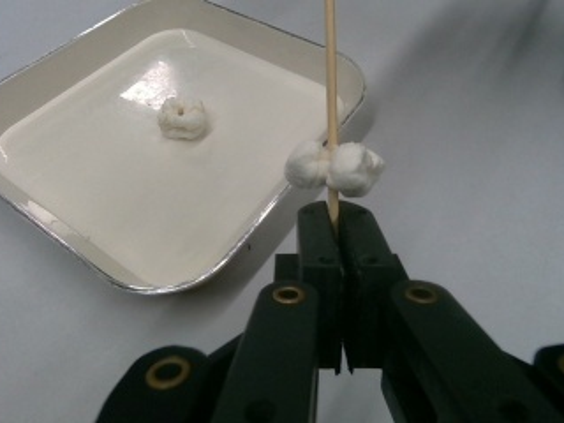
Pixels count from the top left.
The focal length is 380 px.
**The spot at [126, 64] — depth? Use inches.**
Roughly 8.6 inches.

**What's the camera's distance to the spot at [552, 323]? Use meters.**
About 0.135 meters from the camera.

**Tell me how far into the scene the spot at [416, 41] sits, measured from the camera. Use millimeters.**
Around 231 millimeters.

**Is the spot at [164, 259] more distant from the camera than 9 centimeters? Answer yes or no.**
Yes

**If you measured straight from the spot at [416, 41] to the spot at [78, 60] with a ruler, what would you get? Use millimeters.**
approx 194 millimeters

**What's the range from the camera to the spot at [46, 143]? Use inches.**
Around 7.3 inches.

